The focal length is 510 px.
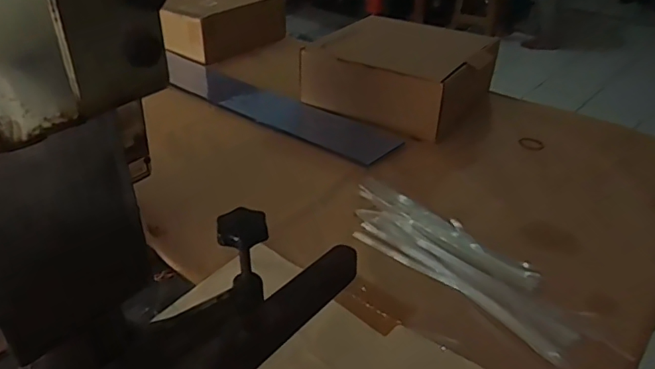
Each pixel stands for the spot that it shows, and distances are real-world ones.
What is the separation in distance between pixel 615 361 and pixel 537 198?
22.3cm

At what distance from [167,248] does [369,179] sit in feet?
0.910

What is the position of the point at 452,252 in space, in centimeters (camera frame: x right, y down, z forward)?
(13.9, 7.5, 57.6)

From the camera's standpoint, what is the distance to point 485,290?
533mm

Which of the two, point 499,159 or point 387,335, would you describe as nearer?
point 387,335

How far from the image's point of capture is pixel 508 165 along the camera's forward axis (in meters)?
0.718

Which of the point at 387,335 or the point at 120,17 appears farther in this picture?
the point at 387,335

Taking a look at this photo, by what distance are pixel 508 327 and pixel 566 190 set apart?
0.231 m

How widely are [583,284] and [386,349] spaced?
214mm

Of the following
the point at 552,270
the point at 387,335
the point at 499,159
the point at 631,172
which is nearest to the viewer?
the point at 387,335

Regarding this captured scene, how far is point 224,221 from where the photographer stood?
344 millimetres

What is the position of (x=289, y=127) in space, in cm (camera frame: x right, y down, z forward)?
(-6.5, -9.6, 84.7)

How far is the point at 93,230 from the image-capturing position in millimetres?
216

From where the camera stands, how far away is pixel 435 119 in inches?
30.35

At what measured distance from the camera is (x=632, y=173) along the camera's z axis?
661 millimetres

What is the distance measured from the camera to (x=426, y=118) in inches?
30.65

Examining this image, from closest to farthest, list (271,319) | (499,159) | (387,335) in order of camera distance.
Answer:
1. (271,319)
2. (387,335)
3. (499,159)

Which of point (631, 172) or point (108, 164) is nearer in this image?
point (108, 164)

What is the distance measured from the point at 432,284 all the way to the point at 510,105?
493mm

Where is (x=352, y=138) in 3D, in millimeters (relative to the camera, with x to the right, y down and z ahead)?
(37, -71, 787)

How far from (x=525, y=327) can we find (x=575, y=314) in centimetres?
4.9

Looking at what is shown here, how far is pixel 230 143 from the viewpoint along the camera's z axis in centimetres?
76.5

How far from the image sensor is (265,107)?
2.945 feet
